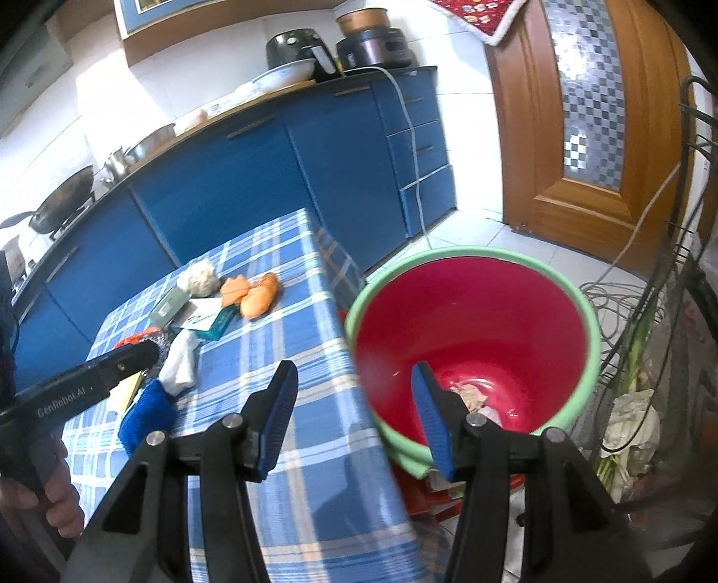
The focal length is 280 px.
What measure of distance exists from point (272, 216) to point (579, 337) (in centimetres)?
80.6

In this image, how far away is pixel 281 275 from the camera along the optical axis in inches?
13.11

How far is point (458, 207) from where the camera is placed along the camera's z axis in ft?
4.491

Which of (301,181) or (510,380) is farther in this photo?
(301,181)

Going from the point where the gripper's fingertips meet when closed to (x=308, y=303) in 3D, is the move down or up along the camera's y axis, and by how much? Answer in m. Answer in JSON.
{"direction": "up", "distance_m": 0.029}

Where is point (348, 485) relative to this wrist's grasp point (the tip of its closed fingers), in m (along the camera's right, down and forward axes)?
(-0.006, 0.079, 0.010)

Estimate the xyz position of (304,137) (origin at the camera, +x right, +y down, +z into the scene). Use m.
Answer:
(-0.160, -0.487, 0.737)

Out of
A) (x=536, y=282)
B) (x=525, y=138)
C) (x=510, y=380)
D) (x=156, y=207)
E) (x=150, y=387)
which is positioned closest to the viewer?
(x=150, y=387)

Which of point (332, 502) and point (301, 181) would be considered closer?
point (332, 502)

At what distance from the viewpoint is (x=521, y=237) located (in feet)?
3.566

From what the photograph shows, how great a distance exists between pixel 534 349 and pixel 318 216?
0.774 m

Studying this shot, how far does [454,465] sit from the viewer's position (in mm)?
62

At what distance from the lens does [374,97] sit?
2.664ft

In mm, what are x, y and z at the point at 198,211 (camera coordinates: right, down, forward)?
(-426, -229, 633)

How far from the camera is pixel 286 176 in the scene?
75.9cm

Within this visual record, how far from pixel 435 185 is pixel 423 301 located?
3.470 ft

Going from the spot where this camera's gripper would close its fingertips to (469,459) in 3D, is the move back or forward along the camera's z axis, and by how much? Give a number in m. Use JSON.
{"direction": "back", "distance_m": 0.066}

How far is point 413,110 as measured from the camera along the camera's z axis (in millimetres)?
942

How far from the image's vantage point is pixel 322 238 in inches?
20.20

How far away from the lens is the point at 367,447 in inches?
6.12

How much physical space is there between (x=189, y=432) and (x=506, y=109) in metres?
1.241

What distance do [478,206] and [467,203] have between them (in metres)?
0.067

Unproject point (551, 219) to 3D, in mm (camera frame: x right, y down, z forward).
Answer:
(828, -323, 921)

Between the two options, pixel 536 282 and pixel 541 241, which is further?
pixel 541 241

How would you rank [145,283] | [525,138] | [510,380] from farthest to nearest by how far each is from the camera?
[525,138] → [145,283] → [510,380]

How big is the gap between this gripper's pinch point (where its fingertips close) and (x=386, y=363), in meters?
0.217

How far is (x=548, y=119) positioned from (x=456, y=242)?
70.8 centimetres
